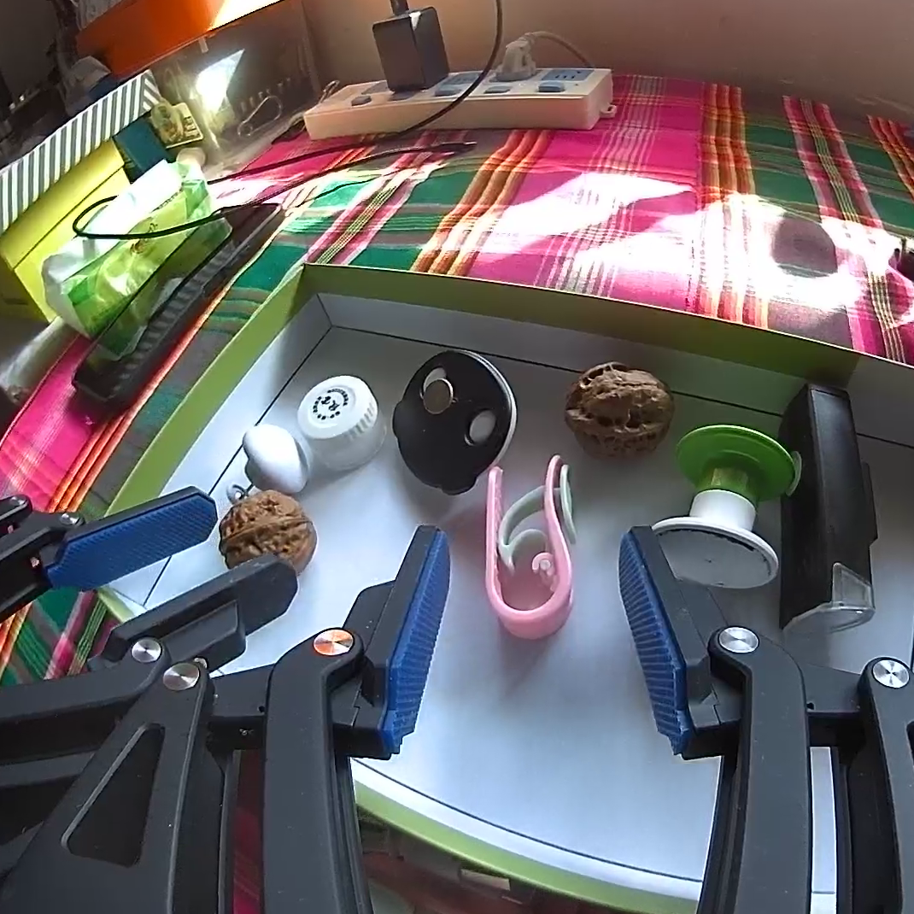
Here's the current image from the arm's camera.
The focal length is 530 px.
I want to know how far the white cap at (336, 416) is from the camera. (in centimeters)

I'd say 15.9 cm.

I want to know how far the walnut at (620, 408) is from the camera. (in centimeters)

I'd say 14.0 cm.

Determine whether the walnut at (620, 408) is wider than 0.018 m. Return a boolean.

True

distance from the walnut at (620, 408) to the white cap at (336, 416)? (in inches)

Best guess: 3.4 in.

